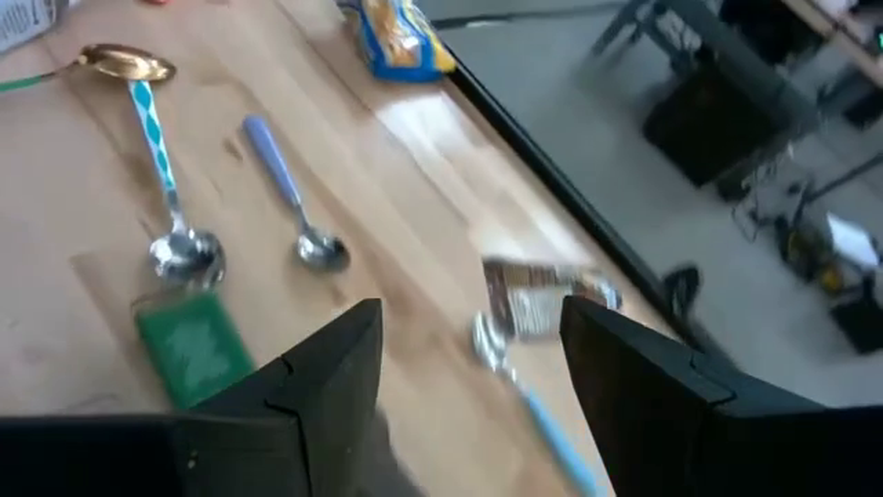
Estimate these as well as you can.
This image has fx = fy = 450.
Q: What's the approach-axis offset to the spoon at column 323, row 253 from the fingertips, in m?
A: Still 0.224 meters.
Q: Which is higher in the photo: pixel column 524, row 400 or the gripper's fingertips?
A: The gripper's fingertips are higher in the photo.
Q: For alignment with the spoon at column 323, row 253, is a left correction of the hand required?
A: Yes
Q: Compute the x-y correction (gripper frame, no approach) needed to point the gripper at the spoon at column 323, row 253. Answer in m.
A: Move 0.100 meters to the left and 0.071 meters down.
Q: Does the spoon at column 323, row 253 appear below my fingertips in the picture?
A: No.
